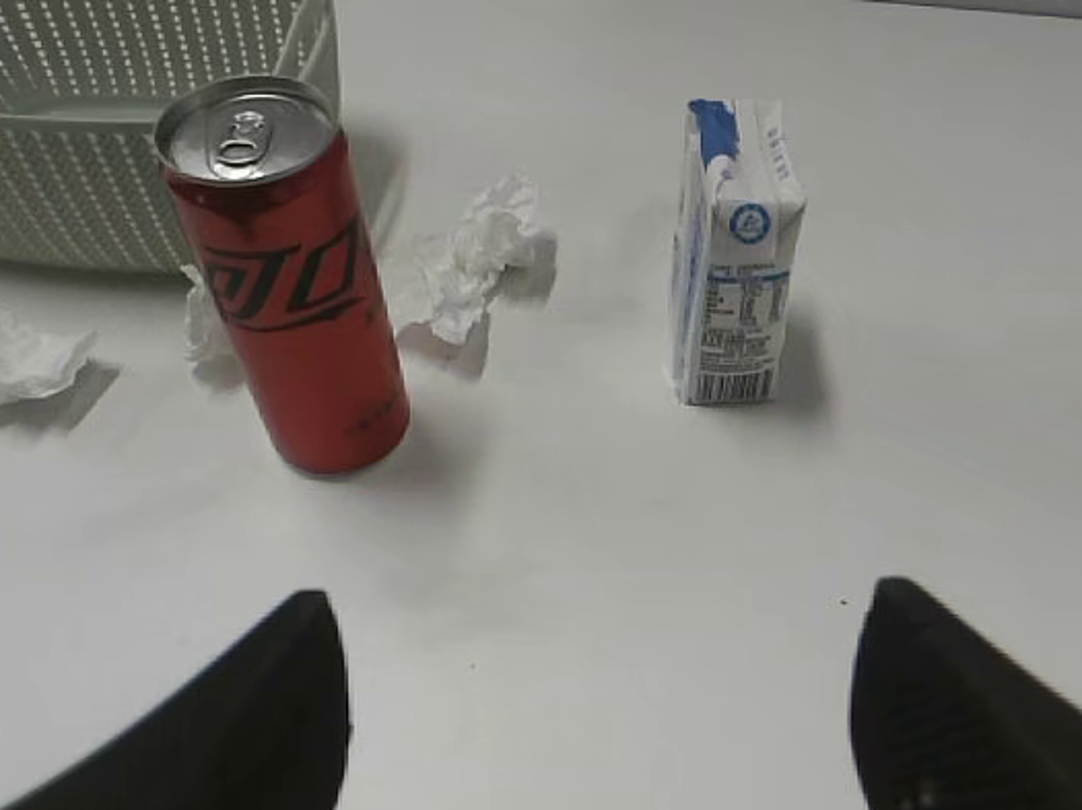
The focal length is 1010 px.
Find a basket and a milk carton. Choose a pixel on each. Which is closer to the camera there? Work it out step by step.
Basket: at (64, 83), depth ≈ 54.5 cm
Milk carton: at (742, 196), depth ≈ 34.4 cm
Compare the depths: 34.4 < 54.5
Closer: milk carton
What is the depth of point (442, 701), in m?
0.338
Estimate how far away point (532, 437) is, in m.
0.410
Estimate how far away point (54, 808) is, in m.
0.076
